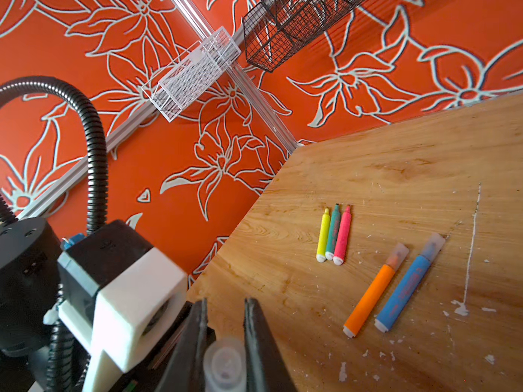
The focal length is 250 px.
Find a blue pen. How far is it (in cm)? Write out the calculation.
Pixel: (398, 299)
Edges: (379, 329), (439, 235)
Apparent size = sqrt((439 - 379)**2 + (329 - 235)**2) = 112 px
Actual size ~ 13.5 cm
Distance from the camera = focal length * actual size / apparent size = 250 * 13.5 / 112 = 30.1 cm
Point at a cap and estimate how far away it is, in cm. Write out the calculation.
Pixel: (436, 242)
Edges: (426, 258), (440, 235)
Apparent size = sqrt((440 - 426)**2 + (258 - 235)**2) = 27 px
Actual size ~ 3.4 cm
Distance from the camera = focal length * actual size / apparent size = 250 * 3.4 / 27 = 31.5 cm
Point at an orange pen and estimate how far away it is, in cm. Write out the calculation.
Pixel: (371, 296)
Edges: (346, 334), (404, 245)
Apparent size = sqrt((404 - 346)**2 + (334 - 245)**2) = 106 px
Actual size ~ 13.5 cm
Distance from the camera = focal length * actual size / apparent size = 250 * 13.5 / 106 = 31.8 cm
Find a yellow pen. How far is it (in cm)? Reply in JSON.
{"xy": [326, 215], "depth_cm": 49.4}
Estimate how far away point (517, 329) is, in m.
0.222
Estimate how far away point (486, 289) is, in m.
0.256
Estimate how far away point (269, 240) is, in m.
0.597
